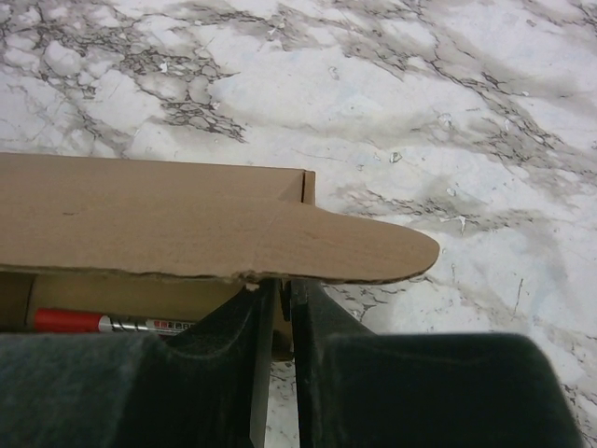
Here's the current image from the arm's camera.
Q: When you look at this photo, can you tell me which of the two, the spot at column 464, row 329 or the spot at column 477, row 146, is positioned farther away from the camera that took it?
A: The spot at column 477, row 146.
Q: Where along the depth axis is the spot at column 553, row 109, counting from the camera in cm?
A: 24.7cm.
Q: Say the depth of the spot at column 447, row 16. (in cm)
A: 27.5cm.
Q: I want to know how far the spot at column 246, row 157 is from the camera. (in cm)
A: 24.8cm.
